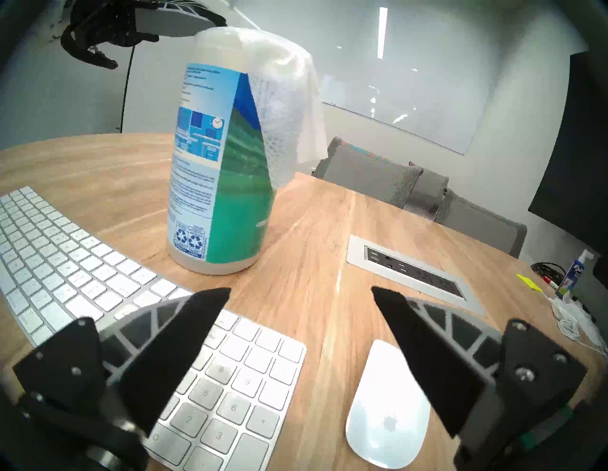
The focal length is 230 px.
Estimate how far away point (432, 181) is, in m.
2.24
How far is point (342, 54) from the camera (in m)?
2.18
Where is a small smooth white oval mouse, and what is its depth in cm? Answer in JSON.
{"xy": [385, 418], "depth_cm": 13.4}
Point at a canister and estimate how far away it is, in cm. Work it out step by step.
Position in the image: (220, 171)
Opposite edges: (214, 274), (236, 35)
Size in the image = √((236 − 214)² + (274 − 35)²) = 240 px
Actual size ≈ 20.4 cm
Distance from the camera = focal length × actual size / size in the image = 230 × 20.4 / 240 = 19.6 cm
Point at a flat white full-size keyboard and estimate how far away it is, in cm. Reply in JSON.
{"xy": [99, 286], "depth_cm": 16.1}
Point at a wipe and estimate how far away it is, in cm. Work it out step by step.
Position in the image: (283, 108)
Opposite edges: (248, 29), (310, 160)
Size in the image = √((310 − 248)² + (160 − 29)²) = 145 px
Actual size ≈ 11.0 cm
Distance from the camera = focal length × actual size / size in the image = 230 × 11.0 / 145 = 17.4 cm
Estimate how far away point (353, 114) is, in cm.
234.4
